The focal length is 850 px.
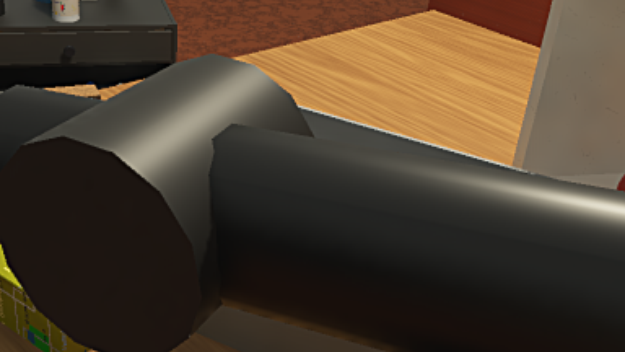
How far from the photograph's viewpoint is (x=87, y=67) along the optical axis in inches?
87.09

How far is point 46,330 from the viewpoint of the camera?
56.2cm

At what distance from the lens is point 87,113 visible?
0.291 meters

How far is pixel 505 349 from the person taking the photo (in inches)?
9.25

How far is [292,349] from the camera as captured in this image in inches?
22.59

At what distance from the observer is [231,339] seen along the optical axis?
1.958ft

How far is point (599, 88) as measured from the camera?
32.13 inches

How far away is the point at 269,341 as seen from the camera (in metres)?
0.581
